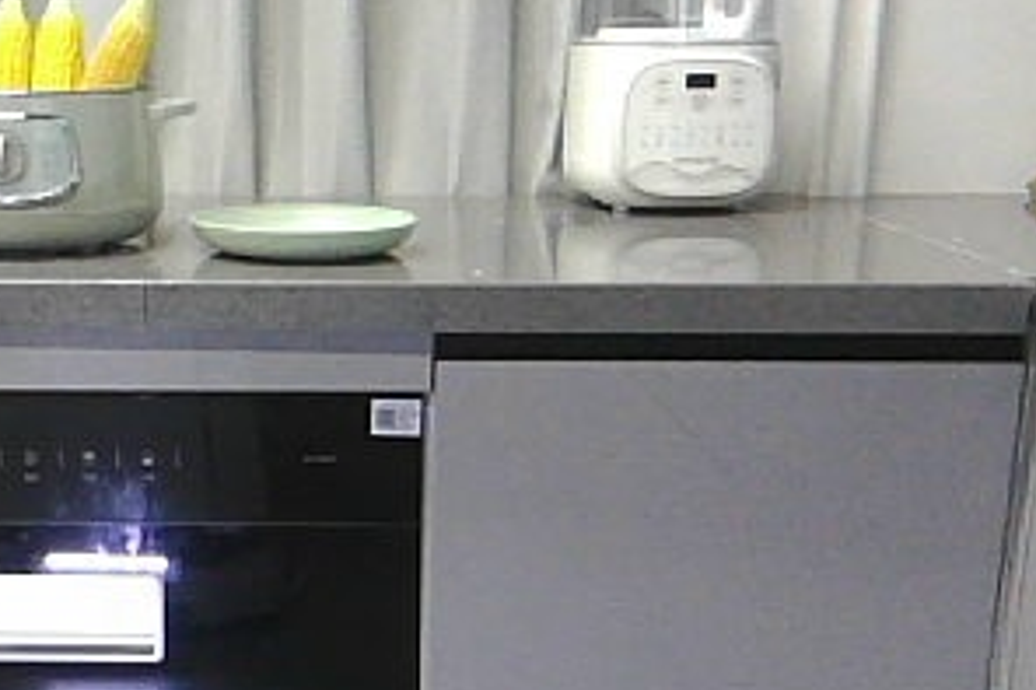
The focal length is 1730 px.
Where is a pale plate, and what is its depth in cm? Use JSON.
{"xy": [267, 229], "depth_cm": 143.6}
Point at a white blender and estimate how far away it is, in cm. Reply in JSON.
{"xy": [673, 57], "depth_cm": 169.9}
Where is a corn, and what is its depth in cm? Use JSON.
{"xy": [120, 57], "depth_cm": 147.3}
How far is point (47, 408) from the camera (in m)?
1.377
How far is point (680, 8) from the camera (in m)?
1.762
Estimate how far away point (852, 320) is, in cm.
133.4
